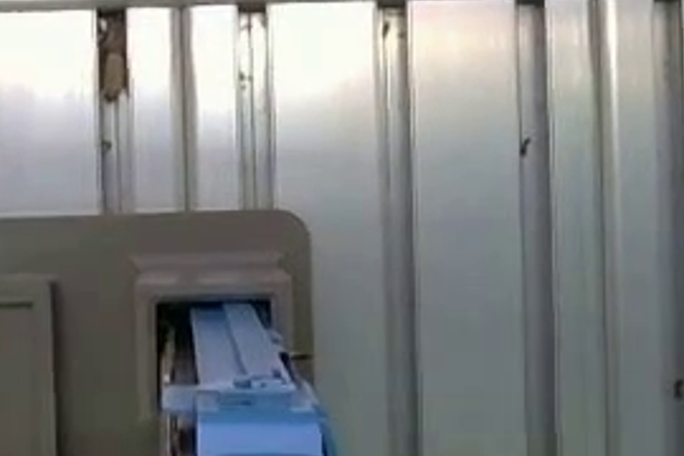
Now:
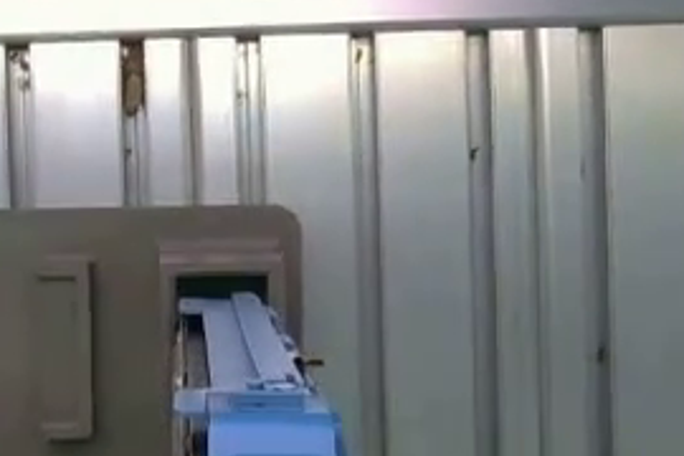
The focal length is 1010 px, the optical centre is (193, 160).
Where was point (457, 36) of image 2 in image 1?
[505, 5]
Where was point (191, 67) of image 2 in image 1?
[183, 43]
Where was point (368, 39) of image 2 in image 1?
[398, 8]
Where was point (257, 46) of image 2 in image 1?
[263, 18]
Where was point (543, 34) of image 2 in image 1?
[610, 2]
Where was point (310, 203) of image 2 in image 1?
[327, 209]
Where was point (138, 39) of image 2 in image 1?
[119, 8]
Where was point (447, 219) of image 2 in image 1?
[494, 227]
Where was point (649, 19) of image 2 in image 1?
out of view
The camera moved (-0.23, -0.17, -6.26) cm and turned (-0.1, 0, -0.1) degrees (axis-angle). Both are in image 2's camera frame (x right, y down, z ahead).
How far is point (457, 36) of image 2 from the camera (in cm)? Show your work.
Match in image 1: (505, 5)
Lens distortion: small
Without the rotation = (505, 5) rotated by (0.1, 0, 0.1) degrees = (505, 4)
Shift in x = 505 − 457 = 48 px
Pixels from centre = 505 − 193 = 312 px
Depth = (focal length × move right − pixels from centre × move ahead) ÷ shift = (1010 × (-0.23) − 312 × (-6.26)) ÷ 48 = (-232.3 − (-1953.12)) ÷ 48 = 1720.82 ÷ 48 = 35.9 cm
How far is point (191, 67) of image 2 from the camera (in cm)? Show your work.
Match in image 1: (183, 43)
Lens distortion: small
Without the rotation = (183, 43) rotated by (0.1, 0, 0.1) degrees = (183, 41)
Shift in y = 41 − 67 = -26 px
Pixels from centre = 41 − 160 = -119 px
Depth = (focal length × move down − pixels from centre × move ahead) ÷ shift = (1010 × (-0.17) − (-119) × (-6.26)) ÷ (-26) = (-171.7 − 744.94) ÷ (-26) = -916.64 ÷ (-26) = 35.3 cm
